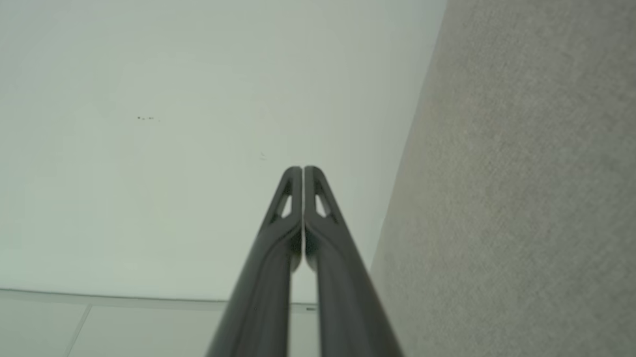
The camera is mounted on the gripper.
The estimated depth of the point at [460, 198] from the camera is 0.280 metres.
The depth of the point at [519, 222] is 0.209 metres.
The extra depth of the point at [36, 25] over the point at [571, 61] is 0.350 metres.
